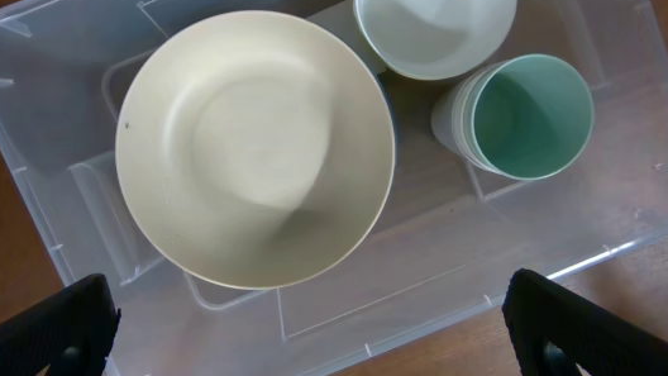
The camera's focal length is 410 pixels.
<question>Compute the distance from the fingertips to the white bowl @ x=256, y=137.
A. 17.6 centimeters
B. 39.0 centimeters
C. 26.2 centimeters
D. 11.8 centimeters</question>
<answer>C</answer>
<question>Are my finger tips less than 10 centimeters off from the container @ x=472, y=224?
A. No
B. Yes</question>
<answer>A</answer>
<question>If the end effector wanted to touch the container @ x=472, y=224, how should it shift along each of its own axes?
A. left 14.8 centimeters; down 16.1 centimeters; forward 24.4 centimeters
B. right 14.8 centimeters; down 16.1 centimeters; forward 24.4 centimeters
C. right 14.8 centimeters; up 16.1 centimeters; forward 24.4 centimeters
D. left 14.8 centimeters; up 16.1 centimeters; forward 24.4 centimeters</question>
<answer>B</answer>
